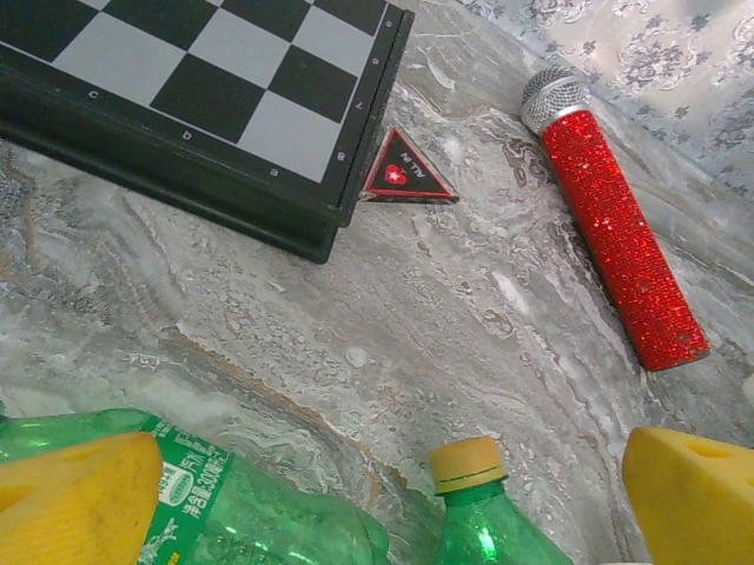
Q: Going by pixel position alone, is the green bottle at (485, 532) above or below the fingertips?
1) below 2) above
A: 1
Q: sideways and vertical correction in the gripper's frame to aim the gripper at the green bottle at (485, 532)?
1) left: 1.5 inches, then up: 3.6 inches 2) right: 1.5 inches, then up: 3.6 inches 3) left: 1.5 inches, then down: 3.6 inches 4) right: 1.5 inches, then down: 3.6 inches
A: 4
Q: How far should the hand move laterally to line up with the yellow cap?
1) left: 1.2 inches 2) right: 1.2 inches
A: 2
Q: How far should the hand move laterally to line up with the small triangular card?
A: Right: 0.4 inches
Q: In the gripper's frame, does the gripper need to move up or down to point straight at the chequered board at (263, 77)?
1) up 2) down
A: 1
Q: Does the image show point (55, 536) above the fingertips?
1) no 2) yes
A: 1
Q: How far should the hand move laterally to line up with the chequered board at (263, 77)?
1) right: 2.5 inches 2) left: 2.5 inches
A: 2
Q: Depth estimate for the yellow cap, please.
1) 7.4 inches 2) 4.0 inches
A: 1
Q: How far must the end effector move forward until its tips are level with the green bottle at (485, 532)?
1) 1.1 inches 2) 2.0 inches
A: 2
